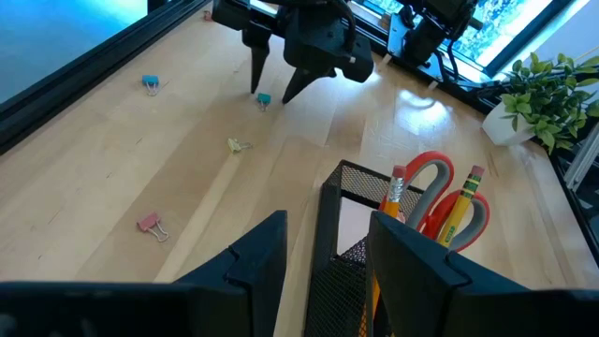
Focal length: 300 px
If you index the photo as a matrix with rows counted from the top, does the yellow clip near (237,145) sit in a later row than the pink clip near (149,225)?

No

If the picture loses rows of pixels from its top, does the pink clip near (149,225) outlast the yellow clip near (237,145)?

Yes

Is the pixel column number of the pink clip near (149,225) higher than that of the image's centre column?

No

